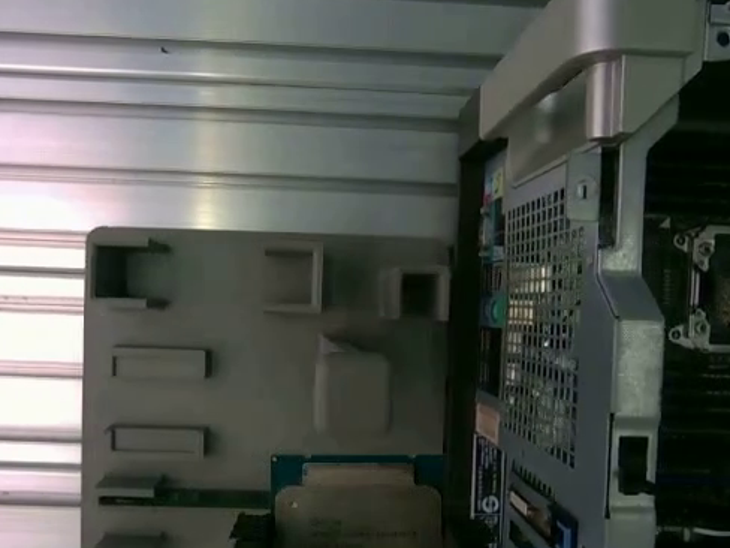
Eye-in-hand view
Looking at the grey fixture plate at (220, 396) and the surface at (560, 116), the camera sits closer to the surface at (560, 116).
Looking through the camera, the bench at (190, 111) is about 35.5 cm away.
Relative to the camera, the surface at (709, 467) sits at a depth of 36.3 cm.
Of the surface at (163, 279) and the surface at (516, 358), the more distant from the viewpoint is the surface at (163, 279).
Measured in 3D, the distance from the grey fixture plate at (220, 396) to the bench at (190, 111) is 17.1 cm.
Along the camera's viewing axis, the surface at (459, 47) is 37.2 cm out.
